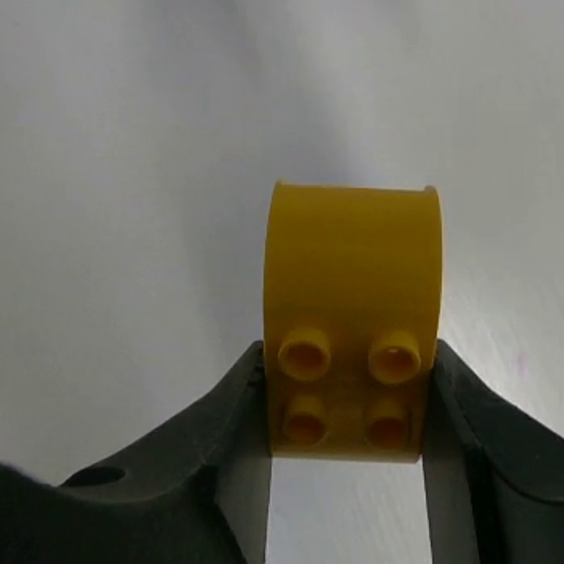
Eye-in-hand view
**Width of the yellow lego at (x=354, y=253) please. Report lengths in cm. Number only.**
3

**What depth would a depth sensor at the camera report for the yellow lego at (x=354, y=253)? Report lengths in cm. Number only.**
12

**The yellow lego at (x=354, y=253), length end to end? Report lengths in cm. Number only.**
6

